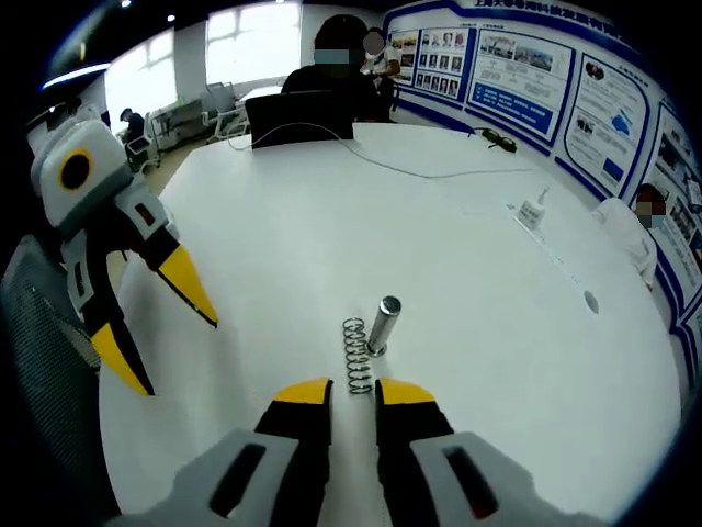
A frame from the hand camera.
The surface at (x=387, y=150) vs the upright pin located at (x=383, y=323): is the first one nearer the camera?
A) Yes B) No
B) No
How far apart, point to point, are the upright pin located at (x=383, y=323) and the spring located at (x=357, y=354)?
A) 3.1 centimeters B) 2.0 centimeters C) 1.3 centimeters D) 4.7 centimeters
D) 4.7 centimeters
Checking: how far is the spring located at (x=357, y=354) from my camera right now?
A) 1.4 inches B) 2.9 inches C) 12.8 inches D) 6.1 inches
D) 6.1 inches
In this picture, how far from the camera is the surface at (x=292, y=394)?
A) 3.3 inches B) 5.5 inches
A) 3.3 inches
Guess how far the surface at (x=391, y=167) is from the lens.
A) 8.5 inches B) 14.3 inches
B) 14.3 inches
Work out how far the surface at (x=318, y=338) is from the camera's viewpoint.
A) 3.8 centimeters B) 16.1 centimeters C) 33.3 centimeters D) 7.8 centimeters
B) 16.1 centimeters
